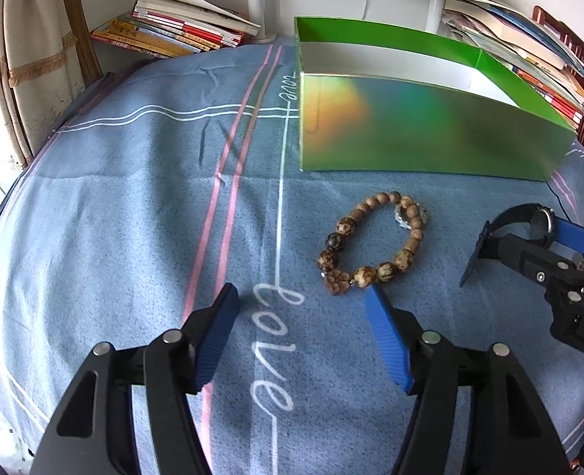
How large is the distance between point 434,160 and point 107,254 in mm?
240

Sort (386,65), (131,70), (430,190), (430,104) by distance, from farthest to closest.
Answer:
(131,70) → (386,65) → (430,190) → (430,104)

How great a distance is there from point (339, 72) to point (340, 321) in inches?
11.35

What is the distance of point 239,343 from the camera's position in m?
0.114

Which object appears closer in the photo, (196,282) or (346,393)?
(346,393)

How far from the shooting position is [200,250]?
141mm

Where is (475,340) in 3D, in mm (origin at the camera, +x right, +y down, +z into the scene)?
(100, 59, 106)

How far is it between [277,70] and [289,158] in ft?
0.578

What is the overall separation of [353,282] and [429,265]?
49mm

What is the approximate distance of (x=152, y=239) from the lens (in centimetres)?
14.4

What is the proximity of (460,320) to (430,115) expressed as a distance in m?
0.121

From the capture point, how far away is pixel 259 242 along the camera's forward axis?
0.474ft

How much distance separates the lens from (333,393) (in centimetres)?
10.1

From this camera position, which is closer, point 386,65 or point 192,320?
point 192,320

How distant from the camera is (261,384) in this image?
103mm

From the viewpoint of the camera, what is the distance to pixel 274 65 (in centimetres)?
28.2

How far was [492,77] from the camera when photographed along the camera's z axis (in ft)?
0.692

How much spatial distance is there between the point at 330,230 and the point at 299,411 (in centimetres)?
9.9

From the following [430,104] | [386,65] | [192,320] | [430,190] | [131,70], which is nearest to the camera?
[192,320]

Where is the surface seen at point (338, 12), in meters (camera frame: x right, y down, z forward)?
(0.093, -0.459, 0.365)

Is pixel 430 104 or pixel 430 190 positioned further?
pixel 430 190

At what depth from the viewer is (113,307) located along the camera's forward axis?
12.2 cm

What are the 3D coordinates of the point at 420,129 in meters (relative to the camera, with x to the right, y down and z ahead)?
(0.081, -0.067, 0.136)
